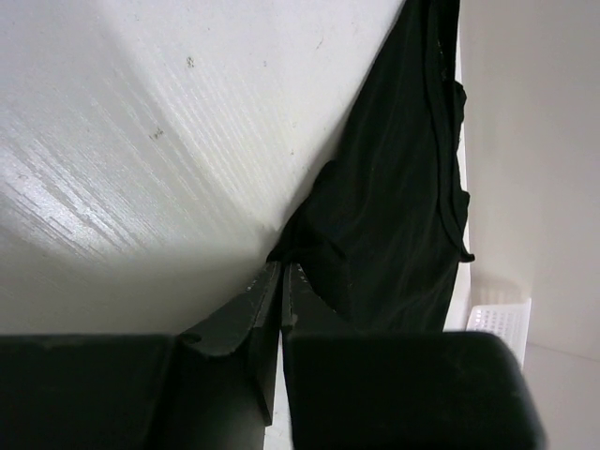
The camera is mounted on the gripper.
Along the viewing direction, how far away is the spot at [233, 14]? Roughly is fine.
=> approximately 118 millimetres
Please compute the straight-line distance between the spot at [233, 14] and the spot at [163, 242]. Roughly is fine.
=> approximately 77 millimetres
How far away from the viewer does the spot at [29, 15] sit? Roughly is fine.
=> approximately 73 millimetres
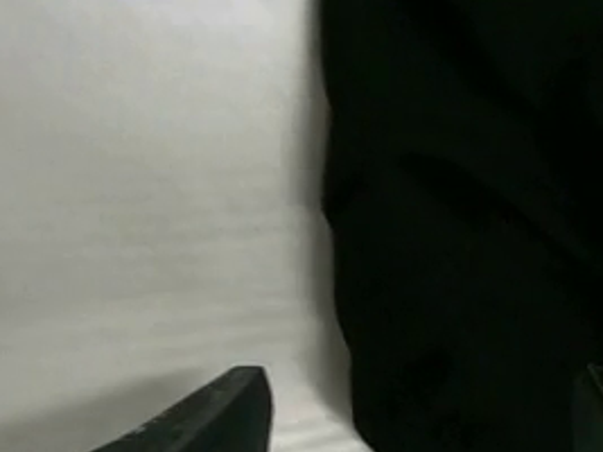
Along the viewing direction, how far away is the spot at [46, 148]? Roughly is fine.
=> approximately 155 millimetres
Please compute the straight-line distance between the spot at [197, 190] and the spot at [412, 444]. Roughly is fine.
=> approximately 67 millimetres
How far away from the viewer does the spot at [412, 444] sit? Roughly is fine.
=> approximately 178 millimetres
